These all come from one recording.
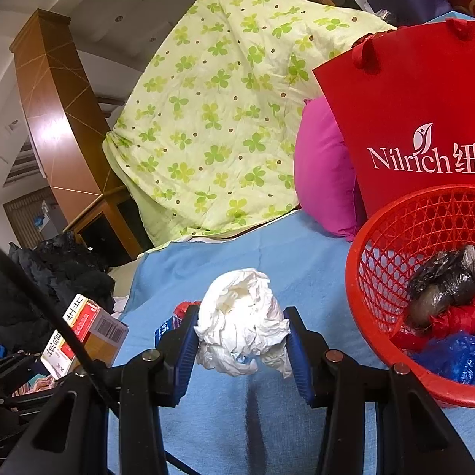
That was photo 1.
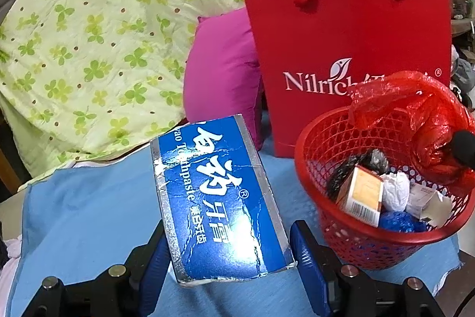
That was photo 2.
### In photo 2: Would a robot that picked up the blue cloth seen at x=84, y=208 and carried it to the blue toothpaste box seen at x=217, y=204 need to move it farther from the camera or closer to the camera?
closer

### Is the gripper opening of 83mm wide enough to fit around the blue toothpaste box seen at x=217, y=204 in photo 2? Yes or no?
Yes.

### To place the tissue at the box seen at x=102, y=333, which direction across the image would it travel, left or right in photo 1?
left

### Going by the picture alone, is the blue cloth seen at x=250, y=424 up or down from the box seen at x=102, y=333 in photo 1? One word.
down

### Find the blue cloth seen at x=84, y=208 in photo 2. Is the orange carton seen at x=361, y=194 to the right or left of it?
right

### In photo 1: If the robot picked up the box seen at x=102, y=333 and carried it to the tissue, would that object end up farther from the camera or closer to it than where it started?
closer

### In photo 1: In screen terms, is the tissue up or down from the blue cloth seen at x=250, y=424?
up

